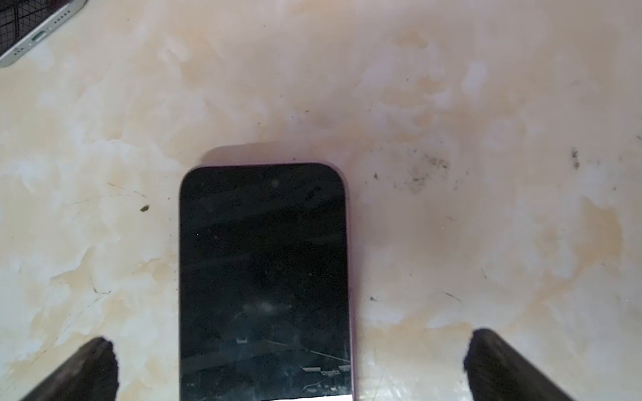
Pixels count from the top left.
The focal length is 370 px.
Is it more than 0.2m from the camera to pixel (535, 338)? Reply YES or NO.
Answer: NO
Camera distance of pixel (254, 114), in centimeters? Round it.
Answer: around 15cm
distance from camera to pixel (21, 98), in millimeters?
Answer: around 170mm
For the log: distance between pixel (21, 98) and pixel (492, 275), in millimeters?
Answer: around 229mm
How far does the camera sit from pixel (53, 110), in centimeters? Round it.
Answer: around 17cm
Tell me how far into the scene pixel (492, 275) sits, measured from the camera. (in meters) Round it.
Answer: around 0.14m
